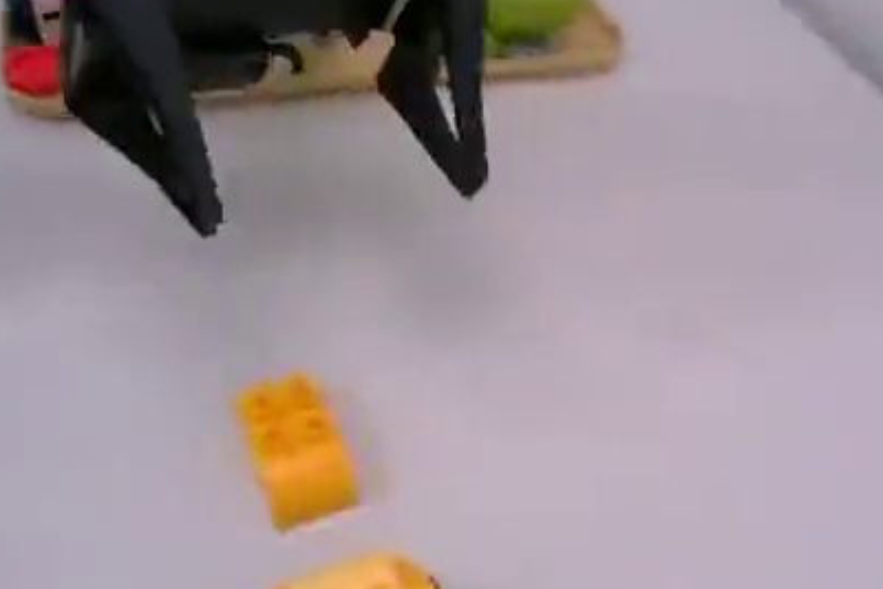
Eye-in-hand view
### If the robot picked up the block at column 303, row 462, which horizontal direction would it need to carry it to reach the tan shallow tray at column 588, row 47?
Right.

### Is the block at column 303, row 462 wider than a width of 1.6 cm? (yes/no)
Yes.

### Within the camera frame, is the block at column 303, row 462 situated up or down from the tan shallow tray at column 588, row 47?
Down.

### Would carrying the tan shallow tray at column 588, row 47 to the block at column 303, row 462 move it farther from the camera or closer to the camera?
Closer.

